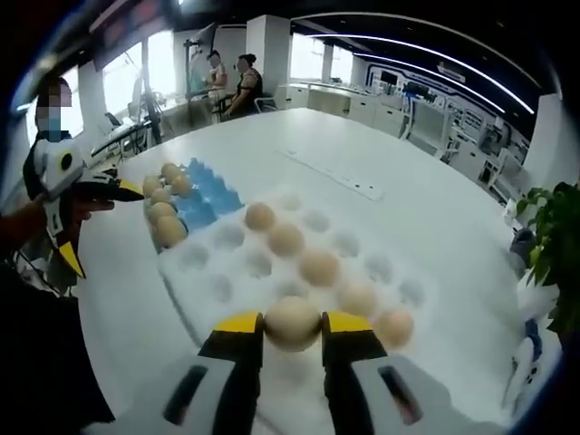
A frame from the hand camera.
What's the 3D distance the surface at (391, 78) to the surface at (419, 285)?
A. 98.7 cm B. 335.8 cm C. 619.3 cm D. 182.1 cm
C
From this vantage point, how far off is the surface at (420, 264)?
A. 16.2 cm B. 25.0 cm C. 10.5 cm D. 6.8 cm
B
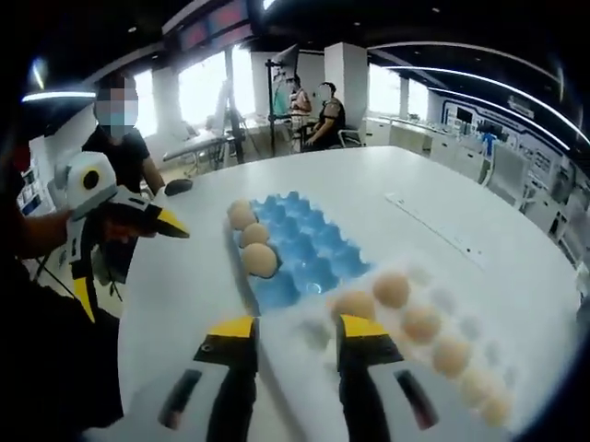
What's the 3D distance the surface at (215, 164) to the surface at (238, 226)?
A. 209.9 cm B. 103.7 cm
A
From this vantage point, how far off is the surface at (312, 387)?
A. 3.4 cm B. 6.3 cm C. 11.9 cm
C
